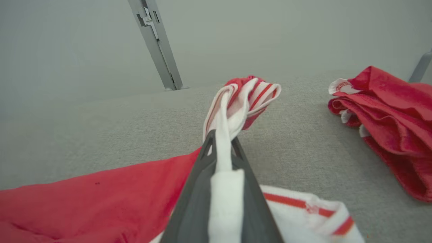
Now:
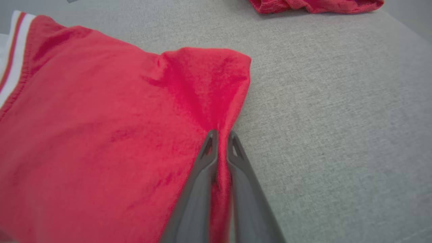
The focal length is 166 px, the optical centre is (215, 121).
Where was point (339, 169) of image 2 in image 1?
out of view
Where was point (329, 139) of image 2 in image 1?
out of view
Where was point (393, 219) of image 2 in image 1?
out of view
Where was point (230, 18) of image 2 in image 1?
[371, 194]
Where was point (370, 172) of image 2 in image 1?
out of view
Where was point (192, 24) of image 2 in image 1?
[323, 194]
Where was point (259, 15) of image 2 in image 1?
[410, 197]
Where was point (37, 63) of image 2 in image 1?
out of view
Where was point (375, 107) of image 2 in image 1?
out of view
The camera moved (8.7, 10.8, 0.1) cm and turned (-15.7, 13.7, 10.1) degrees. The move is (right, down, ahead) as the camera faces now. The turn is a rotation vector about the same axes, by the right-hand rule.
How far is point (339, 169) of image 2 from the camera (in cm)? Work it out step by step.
Same point in image 1: out of view, so can't triangulate
Estimated depth ≈ 9.2 cm
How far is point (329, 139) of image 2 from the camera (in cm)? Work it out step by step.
Same point in image 1: out of view, so can't triangulate
Estimated depth ≈ 9.9 cm
